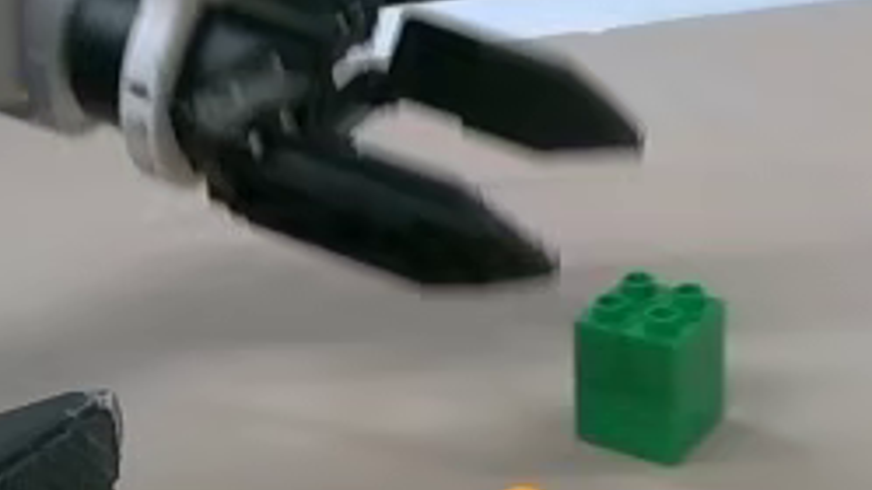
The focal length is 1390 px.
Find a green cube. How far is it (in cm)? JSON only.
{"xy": [653, 337], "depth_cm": 35.2}
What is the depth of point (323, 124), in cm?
35.6
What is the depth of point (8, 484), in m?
0.080
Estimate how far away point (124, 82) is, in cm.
35.4
